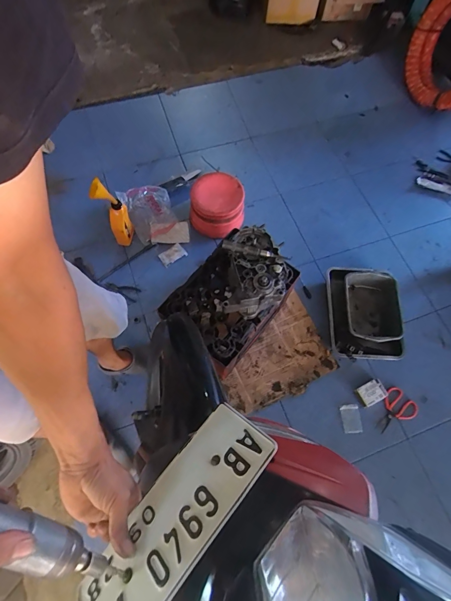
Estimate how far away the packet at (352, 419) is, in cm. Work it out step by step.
Edge pixels: (348, 404), (354, 434)
Actual size ≈ 11.6 cm
Size in the image = sqrt((354 - 348)^2 + (434 - 404)^2) = 31 px
Focal length ≈ 320 px
Distance from the camera = focal length * actual size / size in the image = 320 * 11.6 / 31 = 119.7 cm
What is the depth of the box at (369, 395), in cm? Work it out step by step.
Edge pixels: (360, 400), (383, 385)
Actual size ≈ 10.6 cm
Size in the image = sqrt((383 - 360)^2 + (400 - 385)^2) = 27 px
Distance from the camera = focal length * actual size / size in the image = 320 * 10.6 / 27 = 125.6 cm
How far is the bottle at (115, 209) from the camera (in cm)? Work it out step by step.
Edge pixels: (93, 179), (131, 242)
Actual size ≈ 30.9 cm
Size in the image = sqrt((131 - 93)^2 + (242 - 179)^2) = 74 px
Distance from the camera = focal length * actual size / size in the image = 320 * 30.9 / 74 = 133.6 cm
